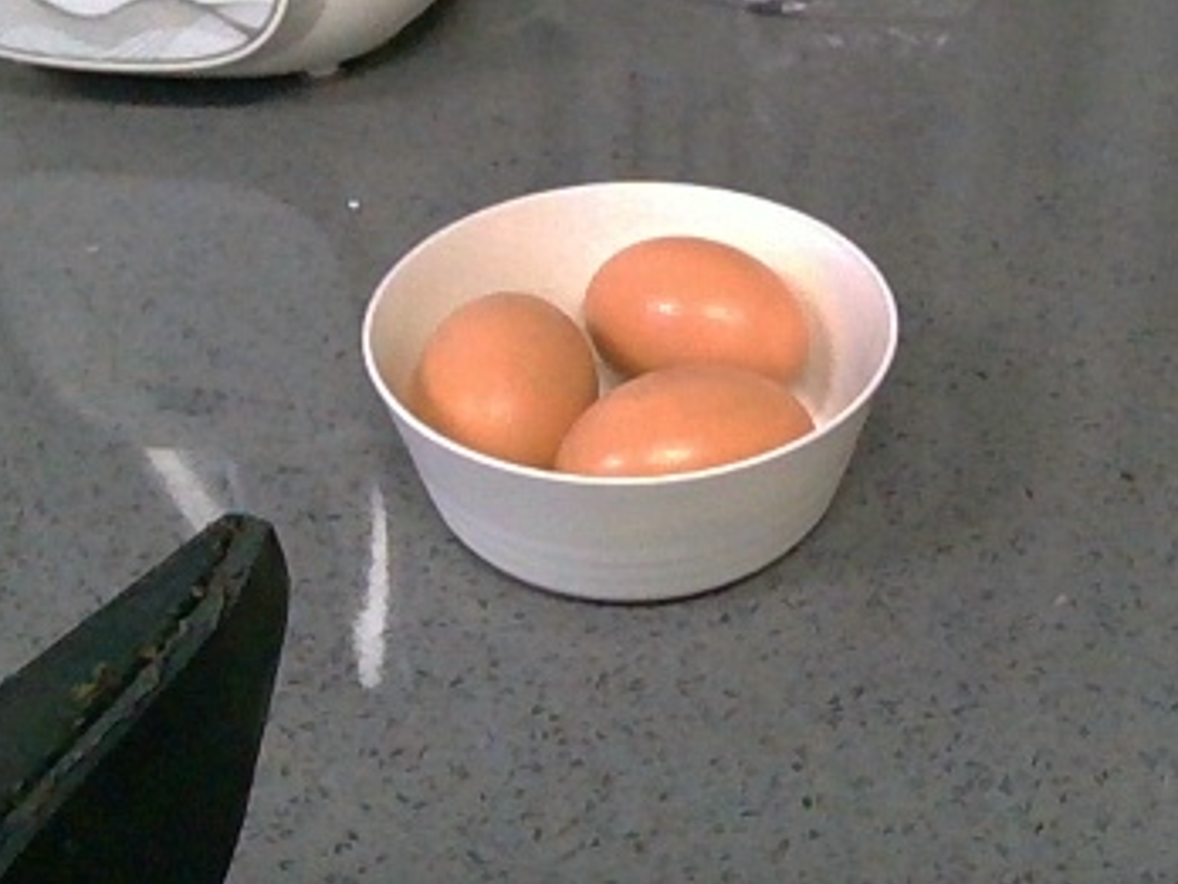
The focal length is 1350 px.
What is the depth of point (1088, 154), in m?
0.476
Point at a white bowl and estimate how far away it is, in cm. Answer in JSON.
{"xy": [577, 536], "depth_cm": 26.7}
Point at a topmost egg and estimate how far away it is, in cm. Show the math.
Pixel: (682, 299)
Opposite edges: (583, 301), (803, 311)
Apparent size = sqrt((803 - 583)^2 + (311 - 301)^2) = 220 px
Physical size ≈ 5.5 cm
Distance = focal length * physical size / apparent size = 1350 * 5.5 / 220 = 33.8 cm
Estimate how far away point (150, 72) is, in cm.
48.7
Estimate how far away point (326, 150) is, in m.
0.476
